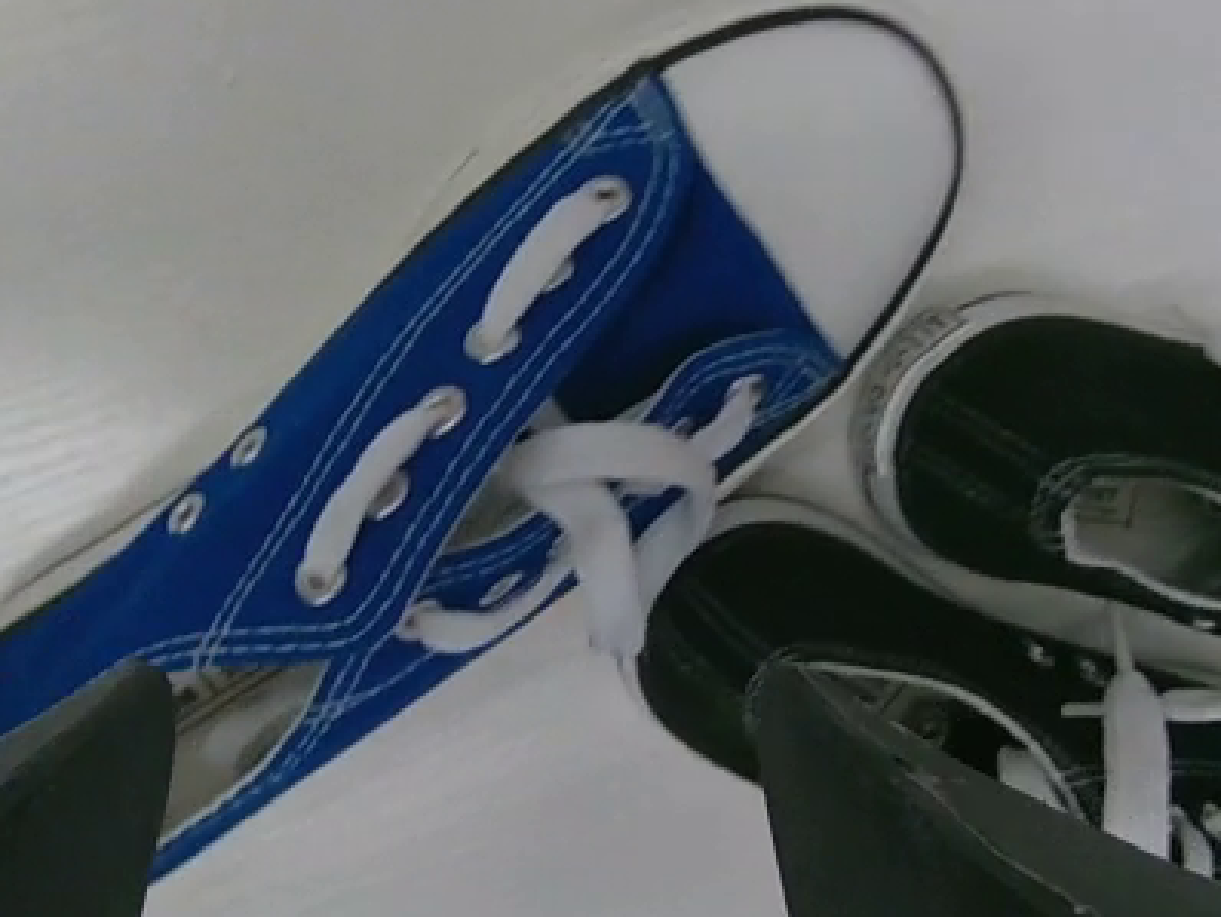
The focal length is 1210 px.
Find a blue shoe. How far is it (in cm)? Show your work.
Pixel: (523, 430)
Endpoints: (356, 311), (639, 634)
Apparent size = √((639 − 356)² + (634 − 311)²) = 429 px
Actual size ≈ 8.2 cm
Distance = focal length × actual size ÷ apparent size = 1210 × 8.2 ÷ 429 = 23.1 cm
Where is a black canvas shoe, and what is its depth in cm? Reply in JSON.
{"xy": [1047, 716], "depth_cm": 24.5}
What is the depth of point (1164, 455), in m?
0.239
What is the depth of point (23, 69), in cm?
23.3
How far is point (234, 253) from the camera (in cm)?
25.1
